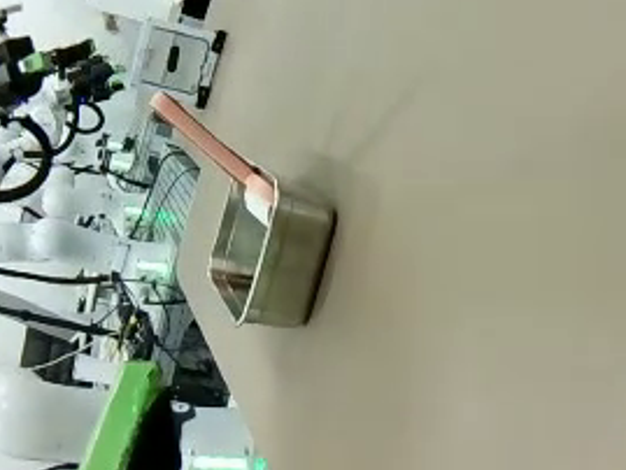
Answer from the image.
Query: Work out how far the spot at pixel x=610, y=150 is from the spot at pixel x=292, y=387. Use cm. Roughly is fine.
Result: 40
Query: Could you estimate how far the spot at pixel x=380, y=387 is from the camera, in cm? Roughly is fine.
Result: 55
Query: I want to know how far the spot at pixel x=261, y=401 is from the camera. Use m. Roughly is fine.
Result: 0.77
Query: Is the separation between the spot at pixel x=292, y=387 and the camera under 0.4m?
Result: no
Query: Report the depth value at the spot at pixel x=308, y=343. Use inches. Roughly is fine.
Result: 27
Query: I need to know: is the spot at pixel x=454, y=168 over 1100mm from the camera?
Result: no
